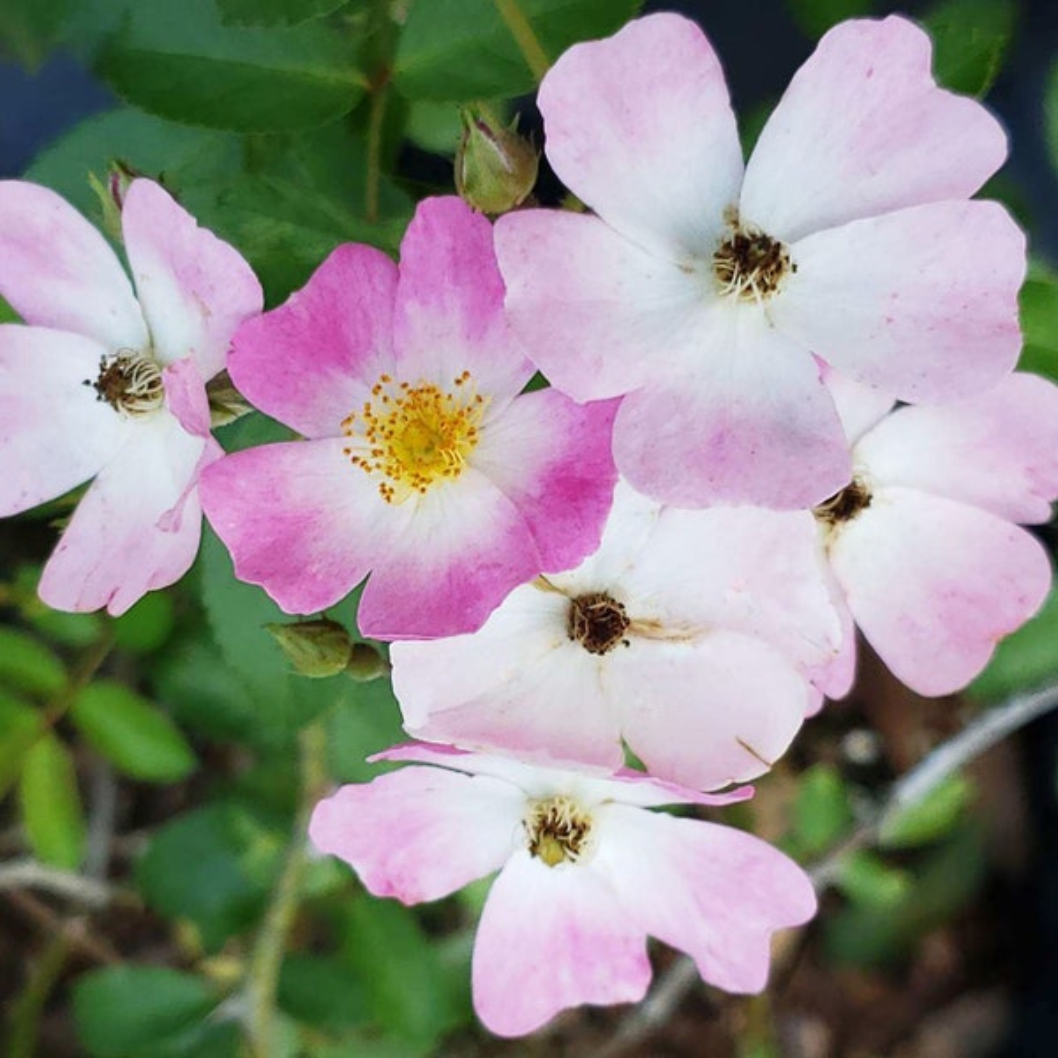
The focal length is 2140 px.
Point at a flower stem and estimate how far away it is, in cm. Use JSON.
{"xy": [374, 150], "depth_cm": 21.6}
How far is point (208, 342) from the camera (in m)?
0.190
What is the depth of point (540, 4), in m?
0.207
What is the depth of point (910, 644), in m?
0.206
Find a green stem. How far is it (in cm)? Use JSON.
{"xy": [283, 901], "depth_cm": 26.9}
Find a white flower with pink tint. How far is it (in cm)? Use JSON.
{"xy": [760, 253], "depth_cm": 19.3}
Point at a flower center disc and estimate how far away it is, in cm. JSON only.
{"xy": [415, 434], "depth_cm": 19.7}
